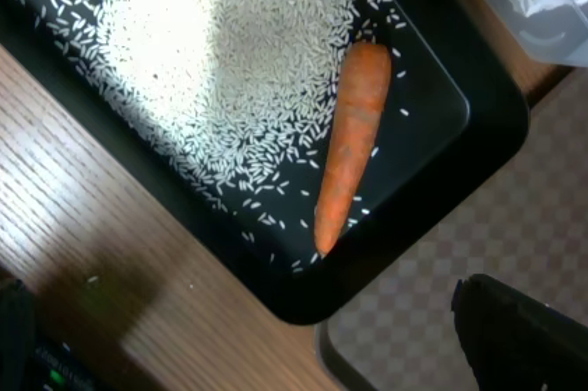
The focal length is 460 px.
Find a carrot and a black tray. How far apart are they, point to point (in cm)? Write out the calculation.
Carrot: pixel (351, 147), depth ≈ 26.0 cm
Black tray: pixel (447, 98), depth ≈ 28.7 cm
Gap across the image ≈ 7.4 cm
Depth gap = 28.7 − 26.0 = 2.7 cm
Total distance = √(gap across the image² + depth gap²) = √(7.4² + 2.7²) = 7.9 cm
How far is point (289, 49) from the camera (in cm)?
26.6
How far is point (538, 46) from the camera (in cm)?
27.1
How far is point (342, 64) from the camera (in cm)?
25.9
